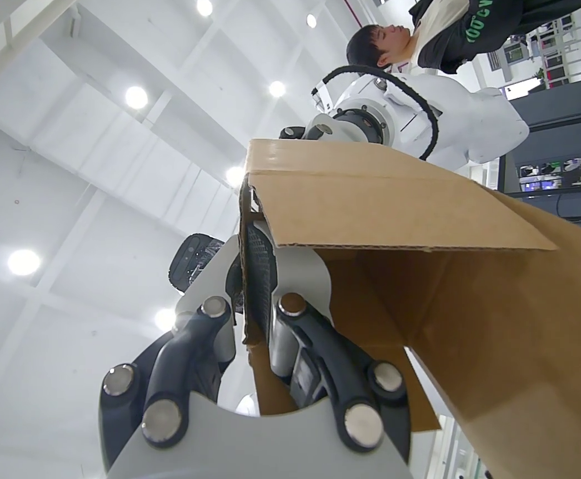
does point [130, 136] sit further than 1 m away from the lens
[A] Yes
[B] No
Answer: A
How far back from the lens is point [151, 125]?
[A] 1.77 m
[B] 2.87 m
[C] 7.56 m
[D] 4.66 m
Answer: B
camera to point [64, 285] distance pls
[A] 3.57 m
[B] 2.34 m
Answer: B
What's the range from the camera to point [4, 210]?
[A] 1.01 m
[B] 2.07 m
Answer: B
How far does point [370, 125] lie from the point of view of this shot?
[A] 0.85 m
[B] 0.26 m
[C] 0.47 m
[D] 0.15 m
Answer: B
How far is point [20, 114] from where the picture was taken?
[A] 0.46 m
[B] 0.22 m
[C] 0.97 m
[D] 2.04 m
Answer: D
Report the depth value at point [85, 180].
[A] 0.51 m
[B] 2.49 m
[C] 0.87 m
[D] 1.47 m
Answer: B
